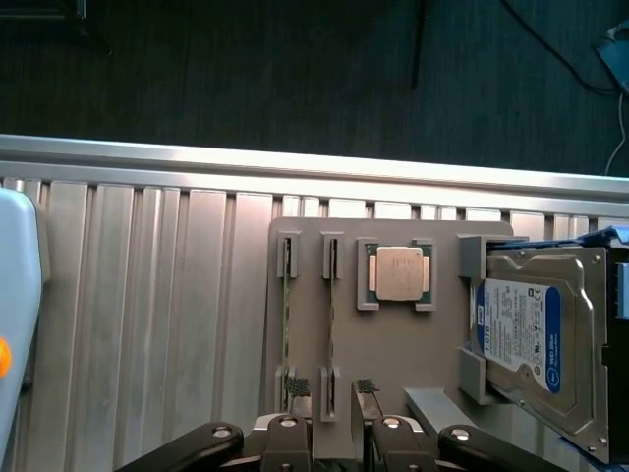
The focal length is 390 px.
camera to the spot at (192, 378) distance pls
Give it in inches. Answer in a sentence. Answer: The spot at (192, 378) has a depth from the camera of 12.8 inches.
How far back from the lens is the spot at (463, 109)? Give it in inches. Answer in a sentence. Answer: Measured from the camera, the spot at (463, 109) is 48.0 inches away.
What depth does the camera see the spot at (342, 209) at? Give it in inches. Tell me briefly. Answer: The depth at the spot at (342, 209) is 13.2 inches.
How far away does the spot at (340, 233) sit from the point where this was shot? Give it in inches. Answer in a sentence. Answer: In this image, the depth of the spot at (340, 233) is roughly 12.3 inches.
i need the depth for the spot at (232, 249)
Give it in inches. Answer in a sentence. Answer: The camera sees the spot at (232, 249) at a depth of 13.2 inches.
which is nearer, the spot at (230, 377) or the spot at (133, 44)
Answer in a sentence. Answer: The spot at (230, 377) and the spot at (133, 44) differ in depth, and the closer of them is the spot at (230, 377).
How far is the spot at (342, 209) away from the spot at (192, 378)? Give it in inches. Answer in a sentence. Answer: The vector from the spot at (342, 209) to the spot at (192, 378) has a length of 7.5 inches.
